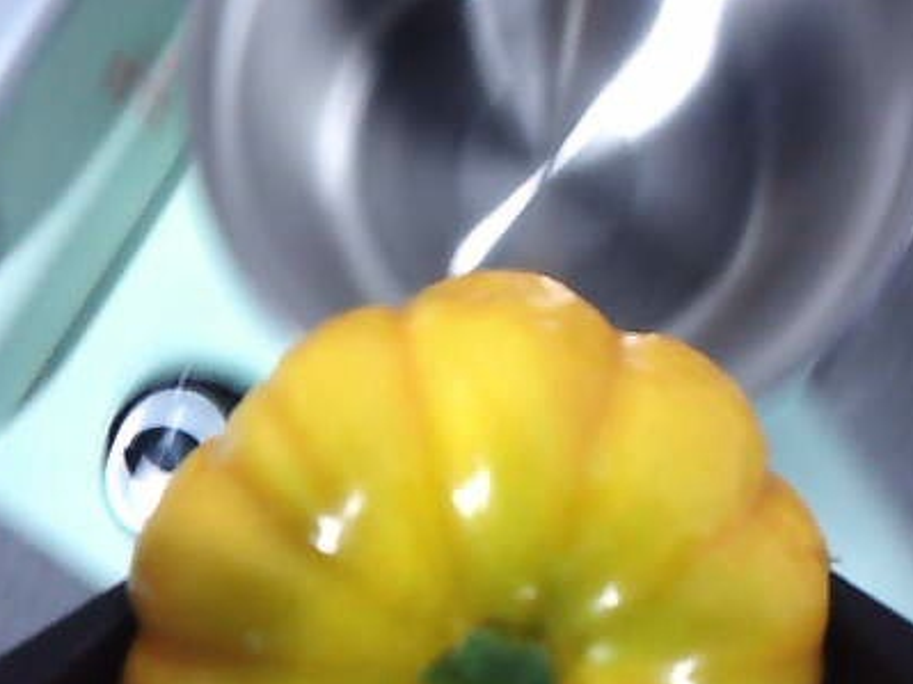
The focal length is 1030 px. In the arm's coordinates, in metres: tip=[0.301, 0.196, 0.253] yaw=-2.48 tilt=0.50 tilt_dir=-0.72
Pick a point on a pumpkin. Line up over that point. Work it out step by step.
Pumpkin: pixel (477, 605)
Spot straight below the gripper: (479, 605)
Error right in the picture: about 0.002 m
Error up in the picture: about 0.004 m
Picture right, in the arm's axes = (cos(yaw), sin(yaw)) = (cos(-2.48), sin(-2.48)) = (-0.789, -0.614)
Picture up, in the arm's axes = (-sin(yaw), cos(yaw)) = (0.614, -0.789)
Move = error right * picture right + error up * picture up = 0.002 * (-0.789, -0.614) + 0.004 * (0.614, -0.789) = (0.001, -0.004) m
Goal = tip + move = (0.301, 0.196) + (0.001, -0.004) = (0.302, 0.192) m
Distance to move = sqrt(0.001^2 + (-0.004)^2) = 0.004 m
Lined up before moving (within 0.02 m)? 0.004 < 0.02, so yes
